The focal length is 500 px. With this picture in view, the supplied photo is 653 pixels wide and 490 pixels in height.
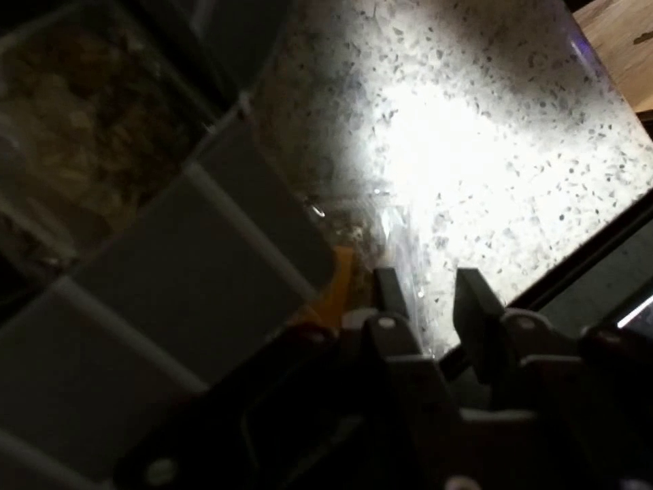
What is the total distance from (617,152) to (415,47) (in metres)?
0.105

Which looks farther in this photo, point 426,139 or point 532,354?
point 426,139

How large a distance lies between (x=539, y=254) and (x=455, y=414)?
0.159 metres

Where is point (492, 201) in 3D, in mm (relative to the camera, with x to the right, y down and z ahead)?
(74, -19, 221)

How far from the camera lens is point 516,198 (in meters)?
0.222

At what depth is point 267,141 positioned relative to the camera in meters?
0.208

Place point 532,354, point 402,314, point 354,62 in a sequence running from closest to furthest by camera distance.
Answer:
point 532,354 < point 402,314 < point 354,62

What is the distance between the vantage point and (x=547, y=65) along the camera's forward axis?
0.218 m

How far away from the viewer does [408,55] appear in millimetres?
210

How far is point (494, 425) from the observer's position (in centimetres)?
9.3

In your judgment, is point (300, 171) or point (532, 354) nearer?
point (532, 354)

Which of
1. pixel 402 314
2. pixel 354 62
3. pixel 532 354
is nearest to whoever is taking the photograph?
pixel 532 354

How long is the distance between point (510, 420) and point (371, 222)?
0.129m

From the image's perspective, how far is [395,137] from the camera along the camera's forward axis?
21.3 centimetres

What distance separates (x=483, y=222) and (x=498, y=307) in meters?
0.090

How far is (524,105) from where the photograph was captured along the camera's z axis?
0.218 m

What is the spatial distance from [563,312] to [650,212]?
6.7 cm

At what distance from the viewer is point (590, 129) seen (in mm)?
223

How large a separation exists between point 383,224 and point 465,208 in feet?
0.123

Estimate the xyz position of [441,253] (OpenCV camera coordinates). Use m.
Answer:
(0.051, 0.004, 0.221)

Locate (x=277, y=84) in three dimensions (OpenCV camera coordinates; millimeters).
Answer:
(-20, -66, 205)

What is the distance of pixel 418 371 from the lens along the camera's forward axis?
0.100 metres

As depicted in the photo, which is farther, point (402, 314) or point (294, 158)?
point (294, 158)
